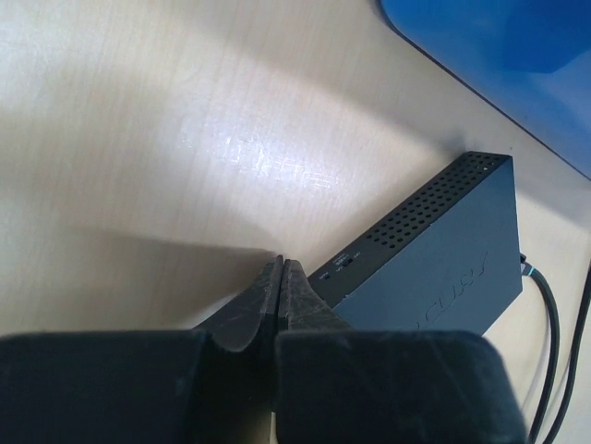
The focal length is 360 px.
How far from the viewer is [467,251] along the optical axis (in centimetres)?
17.9

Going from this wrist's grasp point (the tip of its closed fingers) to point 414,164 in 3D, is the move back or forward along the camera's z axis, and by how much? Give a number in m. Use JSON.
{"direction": "forward", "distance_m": 0.032}

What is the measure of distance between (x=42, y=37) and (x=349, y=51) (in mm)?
104

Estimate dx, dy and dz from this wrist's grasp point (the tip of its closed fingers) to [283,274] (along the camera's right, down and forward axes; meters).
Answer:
(0.001, 0.000, -0.024)

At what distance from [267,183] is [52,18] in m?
0.080

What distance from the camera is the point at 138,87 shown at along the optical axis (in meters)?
0.109

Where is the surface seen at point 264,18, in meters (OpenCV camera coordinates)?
(-0.012, -0.072, 0.124)

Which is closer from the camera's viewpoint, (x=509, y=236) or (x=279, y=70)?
(x=279, y=70)

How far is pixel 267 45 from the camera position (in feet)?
0.415

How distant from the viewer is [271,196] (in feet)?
0.468

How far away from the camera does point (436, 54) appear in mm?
155

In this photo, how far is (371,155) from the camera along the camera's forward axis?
165 millimetres

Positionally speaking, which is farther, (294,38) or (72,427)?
(294,38)

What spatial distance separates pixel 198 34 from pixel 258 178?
52mm

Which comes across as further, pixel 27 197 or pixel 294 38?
pixel 294 38

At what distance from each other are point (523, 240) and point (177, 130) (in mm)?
256

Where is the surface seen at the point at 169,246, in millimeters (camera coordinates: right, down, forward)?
(-45, 7, 126)

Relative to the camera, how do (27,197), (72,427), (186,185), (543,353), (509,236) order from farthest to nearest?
(543,353) > (509,236) > (186,185) > (27,197) > (72,427)

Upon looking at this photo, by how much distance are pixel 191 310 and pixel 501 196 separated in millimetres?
160

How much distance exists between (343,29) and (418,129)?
0.204 ft

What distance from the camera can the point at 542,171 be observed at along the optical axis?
25.4 cm

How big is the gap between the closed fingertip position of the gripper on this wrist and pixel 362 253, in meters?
0.036

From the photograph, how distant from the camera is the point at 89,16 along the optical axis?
0.098 metres

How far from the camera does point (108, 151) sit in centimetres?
10.9

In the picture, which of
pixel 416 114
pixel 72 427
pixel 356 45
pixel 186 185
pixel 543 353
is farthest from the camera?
pixel 543 353

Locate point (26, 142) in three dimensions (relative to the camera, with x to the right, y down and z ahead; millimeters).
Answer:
(-74, -23, 97)

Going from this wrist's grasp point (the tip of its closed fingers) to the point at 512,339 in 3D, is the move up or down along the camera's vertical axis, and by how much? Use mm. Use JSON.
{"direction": "down", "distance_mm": 78}
